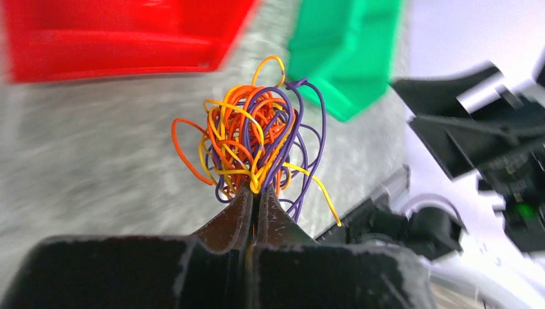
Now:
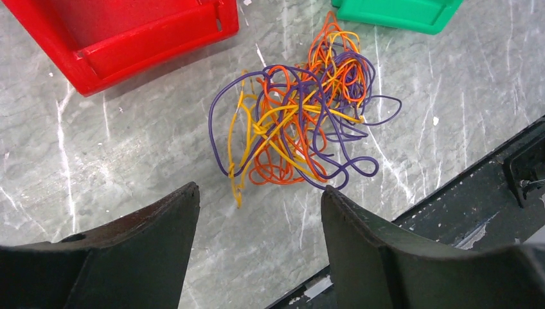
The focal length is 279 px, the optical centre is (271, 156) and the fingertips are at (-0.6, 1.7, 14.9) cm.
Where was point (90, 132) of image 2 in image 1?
out of view
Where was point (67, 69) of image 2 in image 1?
[26, 47]
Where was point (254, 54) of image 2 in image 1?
[210, 91]
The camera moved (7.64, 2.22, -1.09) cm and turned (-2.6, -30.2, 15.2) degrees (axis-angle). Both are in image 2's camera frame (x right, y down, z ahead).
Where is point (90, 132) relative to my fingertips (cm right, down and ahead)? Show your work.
Same point in image 1: out of view, so can't triangulate
Estimated depth ≈ 20.3 cm
Right of the camera = (x - centre x) × depth / focal length = (90 - 271) × 20.3 / 279 = -13.2 cm
Down from the camera = (y - centre y) × depth / focal length = (132 - 156) × 20.3 / 279 = -1.7 cm
From the fingertips = (right, down, depth) - fingertips = (-13.2, -1.7, 20.3) - (-0.6, 1.7, 14.9) = (-12.6, -3.4, 5.4) cm
If I closed now, would that point be between the fingertips? no
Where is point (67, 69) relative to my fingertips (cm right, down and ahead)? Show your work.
Same point in image 1: (26, 47)
Lens distortion: small
Without the rotation = (26, 47) rotated by (2.6, 30.2, -15.2) degrees = (199, 97)
Parallax in x = 199 - 67 = 132 px
Pixels from centre = 199 - 271 = -72 px
Depth = (focal length × move right - pixels from centre × move ahead) / parallax = (279 × 7.64 - (-72) × (-1.09)) / 132 = (2131.56 - 78.48) / 132 = 2053.08 / 132 = 15.6 cm
Right of the camera ≈ -11.7 cm
Down from the camera ≈ -4.9 cm
From the fingertips = (right, down, depth) - fingertips = (-11.7, -4.9, 15.6) - (-0.6, 1.7, 14.9) = (-11.1, -6.6, 0.7) cm
If I closed now, would that point be between the fingertips? no
